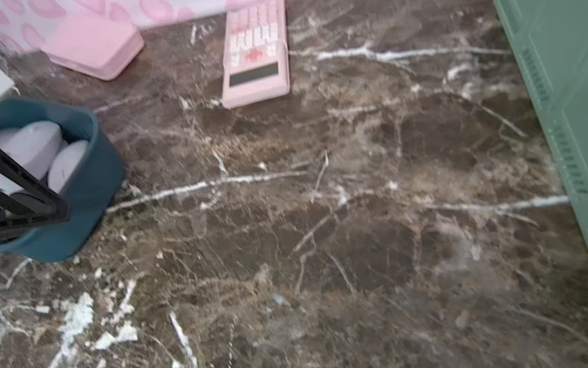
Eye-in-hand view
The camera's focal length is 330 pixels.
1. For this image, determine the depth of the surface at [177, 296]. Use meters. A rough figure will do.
0.28 m
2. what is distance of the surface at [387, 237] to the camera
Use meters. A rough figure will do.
0.27 m
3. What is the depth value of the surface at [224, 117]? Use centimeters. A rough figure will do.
39 cm
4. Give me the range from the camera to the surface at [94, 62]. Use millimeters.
475 mm
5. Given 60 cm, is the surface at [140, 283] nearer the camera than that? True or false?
true
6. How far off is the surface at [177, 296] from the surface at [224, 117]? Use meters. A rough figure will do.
0.20 m
